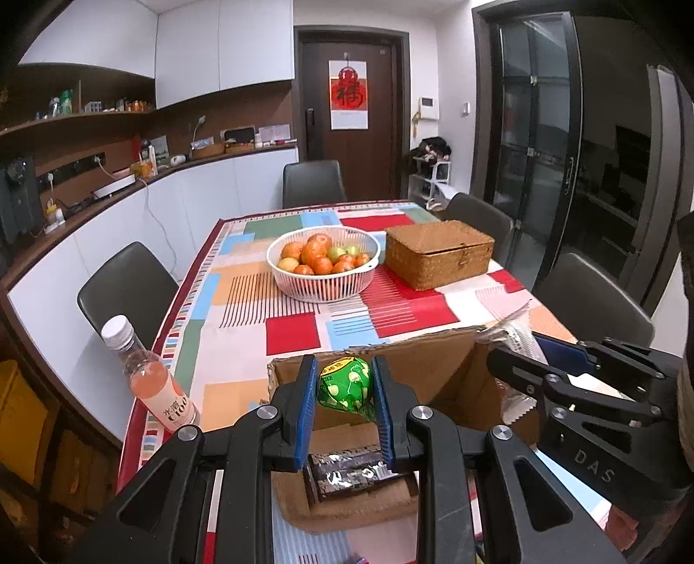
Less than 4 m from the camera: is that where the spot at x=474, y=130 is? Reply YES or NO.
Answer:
YES
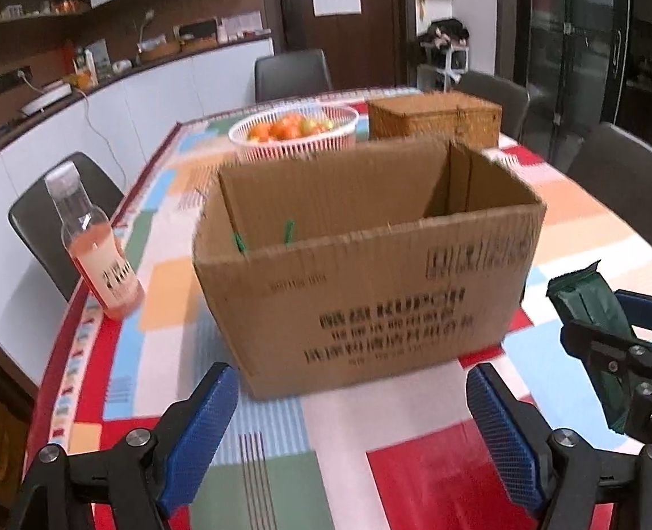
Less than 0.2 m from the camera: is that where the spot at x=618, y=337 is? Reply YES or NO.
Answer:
YES
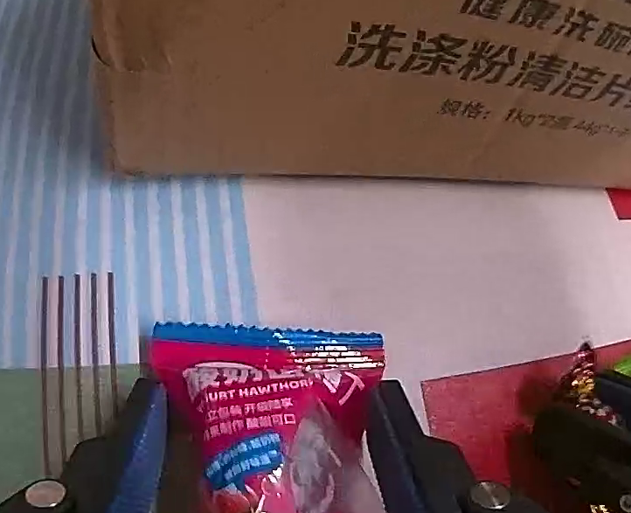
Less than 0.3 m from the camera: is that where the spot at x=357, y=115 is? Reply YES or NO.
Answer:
YES
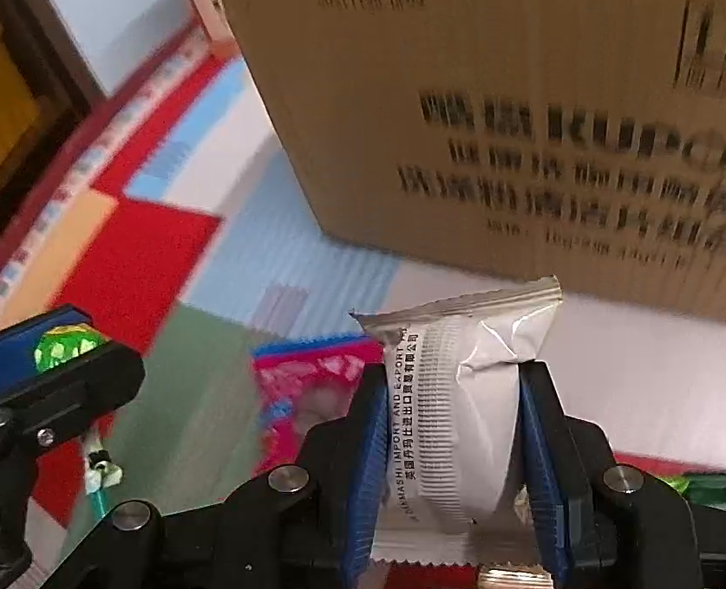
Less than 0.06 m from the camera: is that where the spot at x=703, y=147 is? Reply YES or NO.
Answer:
NO
